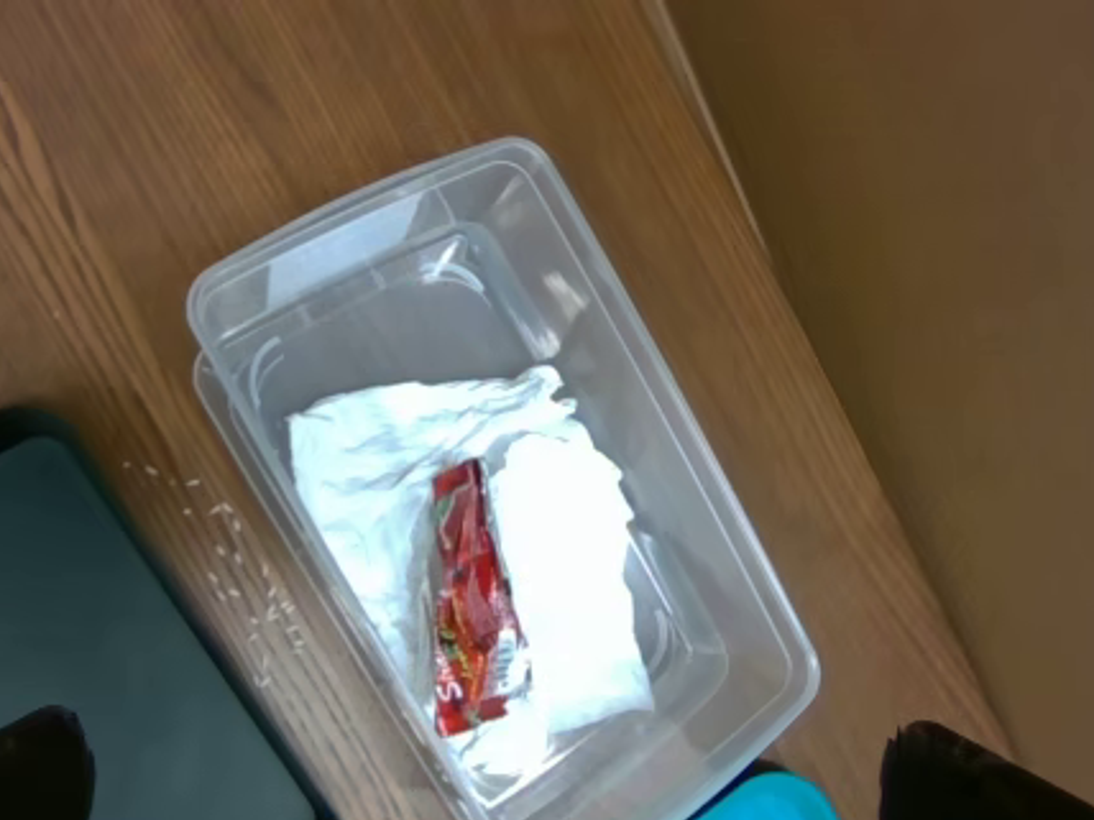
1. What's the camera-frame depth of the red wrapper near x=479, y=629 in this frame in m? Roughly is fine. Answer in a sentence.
Its depth is about 0.41 metres.
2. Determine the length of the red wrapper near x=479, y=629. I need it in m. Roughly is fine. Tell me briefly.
Somewhere around 0.13 metres.
